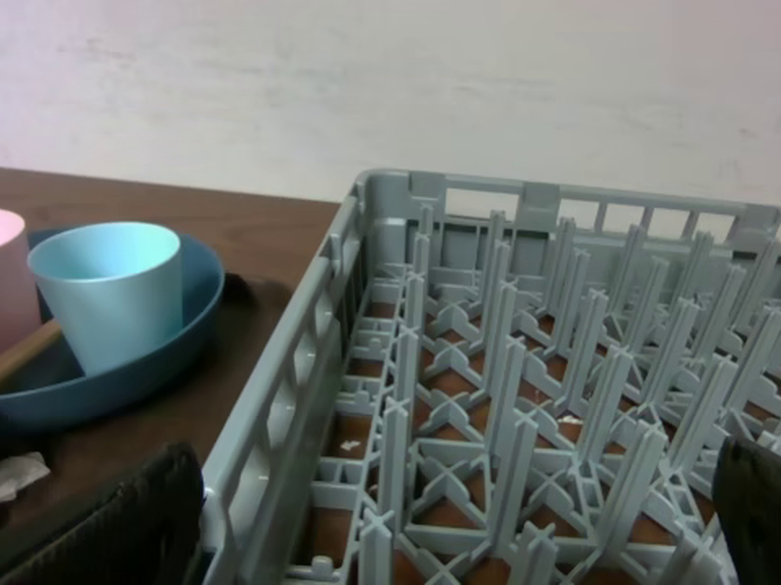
Looking down the gripper's axis, the fingertips are behind the blue plate at (51, 398) by six inches.
For the fingers to line up with the blue plate at (51, 398), the hand should shift eight inches left.
